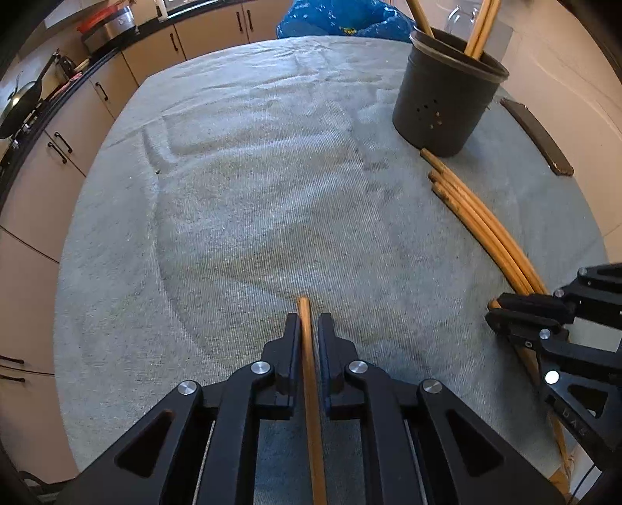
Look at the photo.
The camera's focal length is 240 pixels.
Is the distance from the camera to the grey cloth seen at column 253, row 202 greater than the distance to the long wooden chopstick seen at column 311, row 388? yes
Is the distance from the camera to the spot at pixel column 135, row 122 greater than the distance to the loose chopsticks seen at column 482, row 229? yes
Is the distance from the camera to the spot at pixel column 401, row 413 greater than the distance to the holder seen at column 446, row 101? no
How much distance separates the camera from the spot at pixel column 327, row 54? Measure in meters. 0.254 meters
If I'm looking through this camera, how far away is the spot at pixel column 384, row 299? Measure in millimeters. 131 millimeters
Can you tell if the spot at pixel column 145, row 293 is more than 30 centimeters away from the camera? no
